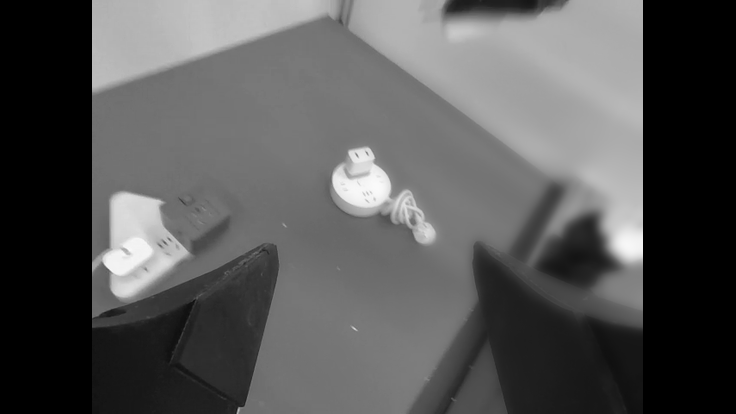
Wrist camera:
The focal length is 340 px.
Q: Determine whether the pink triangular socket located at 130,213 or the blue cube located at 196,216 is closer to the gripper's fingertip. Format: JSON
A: {"estimate": "blue cube"}
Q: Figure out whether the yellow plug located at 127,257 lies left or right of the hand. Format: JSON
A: {"estimate": "left"}
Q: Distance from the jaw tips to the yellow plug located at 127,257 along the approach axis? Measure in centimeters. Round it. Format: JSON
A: {"estimate_cm": 11}
